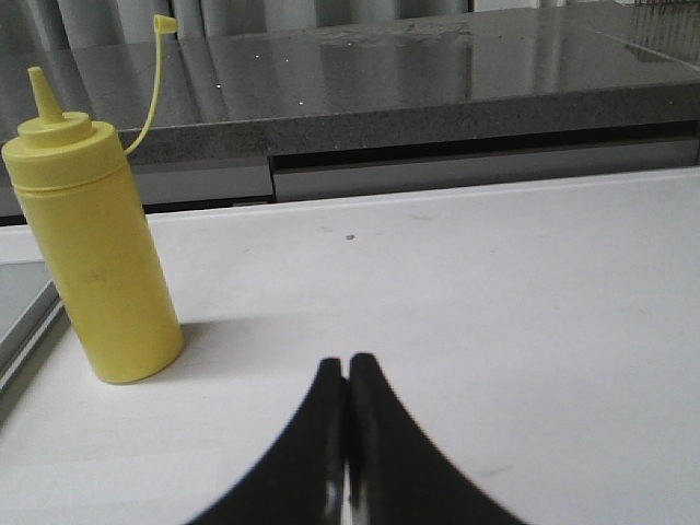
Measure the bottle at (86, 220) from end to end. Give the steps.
Actual size ≈ 20.1 cm
Opposite edges: (33, 68), (142, 377)
Size in pixels = √((142 - 33)² + (377 - 68)²) = 328 px
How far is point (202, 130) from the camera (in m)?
0.552
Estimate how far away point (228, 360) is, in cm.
38.0
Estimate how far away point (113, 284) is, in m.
0.329
